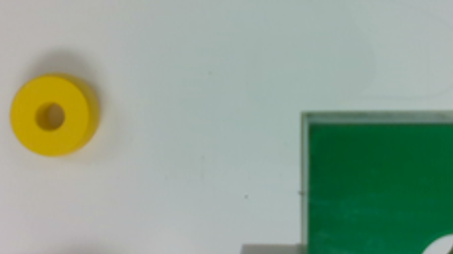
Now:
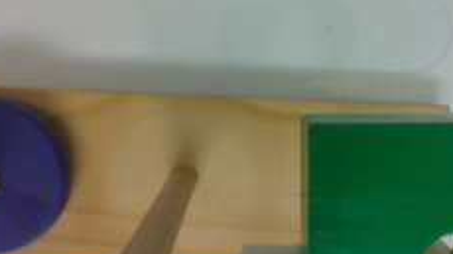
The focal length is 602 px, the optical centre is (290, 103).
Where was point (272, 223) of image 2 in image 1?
out of view
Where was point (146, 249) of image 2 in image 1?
out of view
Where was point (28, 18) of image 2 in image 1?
[96, 229]
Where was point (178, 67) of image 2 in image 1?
out of view
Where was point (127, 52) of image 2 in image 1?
out of view
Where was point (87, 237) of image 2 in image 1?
out of view
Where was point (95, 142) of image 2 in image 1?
out of view
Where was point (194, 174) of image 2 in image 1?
out of view
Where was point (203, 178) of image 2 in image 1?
out of view
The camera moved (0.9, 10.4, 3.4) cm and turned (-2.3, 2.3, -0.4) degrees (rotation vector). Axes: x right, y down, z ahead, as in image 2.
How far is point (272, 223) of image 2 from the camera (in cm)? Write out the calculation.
In image 1: out of view, so can't triangulate
Depth ≈ 31.8 cm
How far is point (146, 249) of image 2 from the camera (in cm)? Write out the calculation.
In image 1: out of view, so can't triangulate
Depth ≈ 17.6 cm
